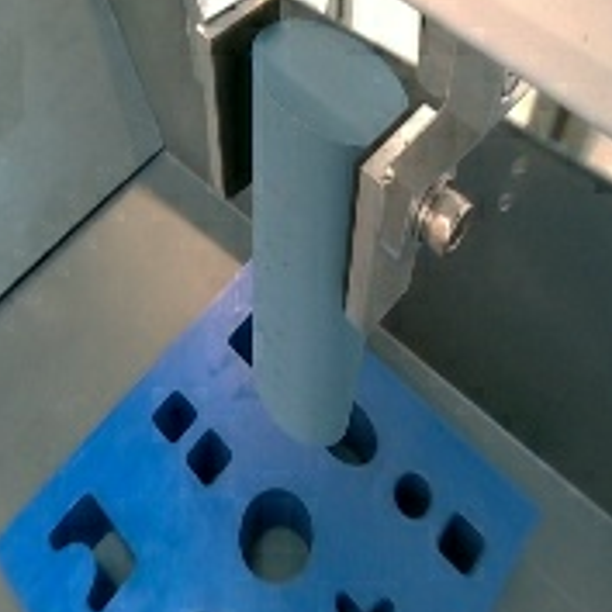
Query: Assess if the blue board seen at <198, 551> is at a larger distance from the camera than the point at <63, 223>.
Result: No
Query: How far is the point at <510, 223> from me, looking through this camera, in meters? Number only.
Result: 0.342
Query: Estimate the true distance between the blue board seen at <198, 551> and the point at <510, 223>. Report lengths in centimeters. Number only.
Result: 24.0
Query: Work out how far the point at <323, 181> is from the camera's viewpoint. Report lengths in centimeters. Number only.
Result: 12.3
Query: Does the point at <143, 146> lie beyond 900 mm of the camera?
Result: No
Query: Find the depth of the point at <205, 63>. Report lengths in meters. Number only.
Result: 0.133
